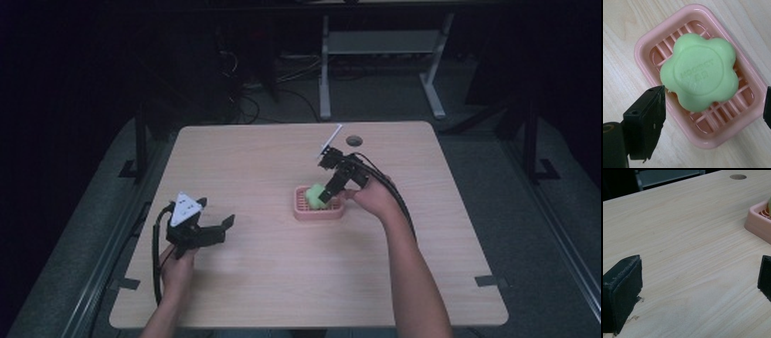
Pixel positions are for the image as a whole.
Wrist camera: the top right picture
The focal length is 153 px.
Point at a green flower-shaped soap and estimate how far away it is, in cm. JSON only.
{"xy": [699, 71], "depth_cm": 11.6}
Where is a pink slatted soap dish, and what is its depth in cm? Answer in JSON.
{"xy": [657, 34], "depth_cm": 14.2}
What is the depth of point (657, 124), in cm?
8.1
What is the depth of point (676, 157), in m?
0.165
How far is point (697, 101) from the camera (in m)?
0.117
